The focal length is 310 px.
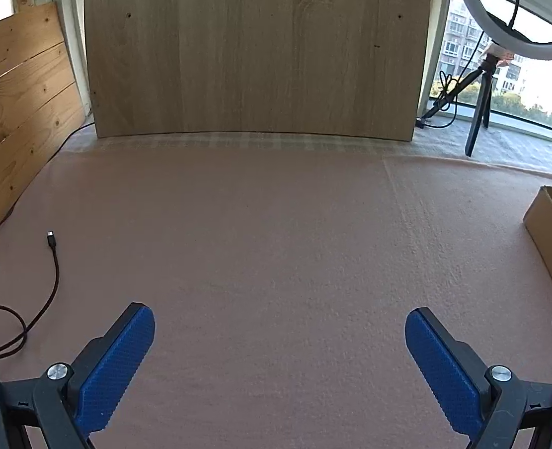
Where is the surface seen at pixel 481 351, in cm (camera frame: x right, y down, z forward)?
(19.0, 12.0, 22.0)

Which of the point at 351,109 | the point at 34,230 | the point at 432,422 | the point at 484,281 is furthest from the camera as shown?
the point at 351,109

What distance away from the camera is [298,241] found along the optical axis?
0.313m

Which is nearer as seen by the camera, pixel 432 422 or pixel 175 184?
pixel 432 422

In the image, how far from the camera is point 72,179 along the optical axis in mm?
384

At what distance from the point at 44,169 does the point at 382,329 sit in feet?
1.770

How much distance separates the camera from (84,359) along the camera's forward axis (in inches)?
2.73

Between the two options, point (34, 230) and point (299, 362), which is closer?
point (299, 362)

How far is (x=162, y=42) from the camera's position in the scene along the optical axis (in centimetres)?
38.0

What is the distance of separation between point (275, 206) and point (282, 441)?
24.4 centimetres

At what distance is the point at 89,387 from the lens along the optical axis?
0.197ft

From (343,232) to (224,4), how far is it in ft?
1.167

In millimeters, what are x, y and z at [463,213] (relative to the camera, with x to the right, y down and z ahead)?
(245, -13, 348)

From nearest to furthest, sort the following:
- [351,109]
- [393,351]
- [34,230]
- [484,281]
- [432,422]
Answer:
[432,422] → [393,351] → [484,281] → [34,230] → [351,109]

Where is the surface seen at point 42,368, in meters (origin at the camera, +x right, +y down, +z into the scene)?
(-0.213, 0.134, 0.197)

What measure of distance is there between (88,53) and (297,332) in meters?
0.514

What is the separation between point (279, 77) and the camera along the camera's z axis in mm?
418

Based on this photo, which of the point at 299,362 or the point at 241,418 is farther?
the point at 299,362

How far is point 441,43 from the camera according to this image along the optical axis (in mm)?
438

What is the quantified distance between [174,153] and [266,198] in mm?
170

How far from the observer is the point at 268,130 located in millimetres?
467

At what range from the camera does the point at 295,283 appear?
27.9 cm

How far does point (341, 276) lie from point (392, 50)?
345 mm
